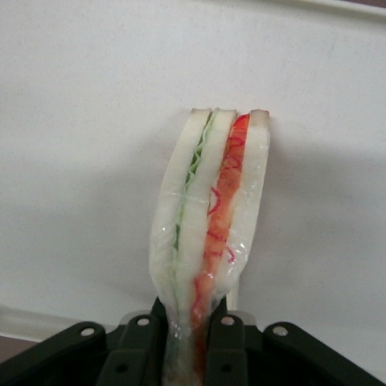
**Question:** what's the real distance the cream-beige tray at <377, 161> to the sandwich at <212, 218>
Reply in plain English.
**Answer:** Roughly 0.127 m.

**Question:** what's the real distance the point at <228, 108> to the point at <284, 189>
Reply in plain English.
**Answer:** Roughly 0.064 m.

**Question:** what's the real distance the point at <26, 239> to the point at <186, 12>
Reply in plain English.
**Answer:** Roughly 0.194 m.

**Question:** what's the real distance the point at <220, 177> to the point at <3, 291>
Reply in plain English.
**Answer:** Roughly 0.219 m.

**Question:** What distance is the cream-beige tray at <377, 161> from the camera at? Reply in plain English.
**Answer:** That's 0.190 m.

